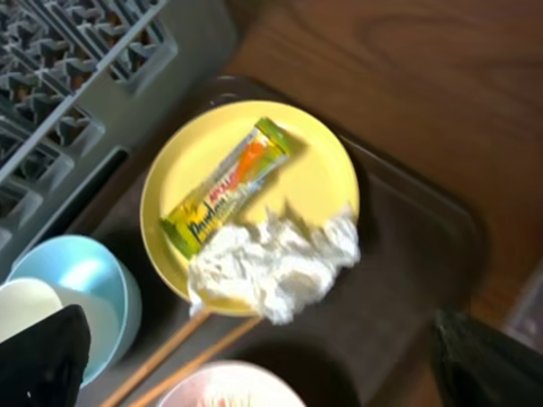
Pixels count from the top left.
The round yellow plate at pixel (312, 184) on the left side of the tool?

no

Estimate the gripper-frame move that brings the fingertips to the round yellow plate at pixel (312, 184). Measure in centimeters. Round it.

5 centimeters to the right; 4 centimeters down; 21 centimeters forward

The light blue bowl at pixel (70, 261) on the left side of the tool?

yes

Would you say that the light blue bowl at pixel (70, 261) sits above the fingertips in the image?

yes

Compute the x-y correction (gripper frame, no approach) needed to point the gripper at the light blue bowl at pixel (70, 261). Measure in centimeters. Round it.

16 centimeters to the left; 11 centimeters down

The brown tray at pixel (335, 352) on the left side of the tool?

no

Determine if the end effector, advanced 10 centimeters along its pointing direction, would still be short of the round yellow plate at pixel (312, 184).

yes

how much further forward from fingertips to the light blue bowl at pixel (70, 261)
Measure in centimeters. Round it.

about 20 centimeters

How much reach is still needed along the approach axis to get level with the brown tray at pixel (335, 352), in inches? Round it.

about 5 inches

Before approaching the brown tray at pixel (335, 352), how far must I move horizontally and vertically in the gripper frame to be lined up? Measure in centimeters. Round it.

6 centimeters to the right; 15 centimeters down

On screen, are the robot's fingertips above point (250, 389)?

yes

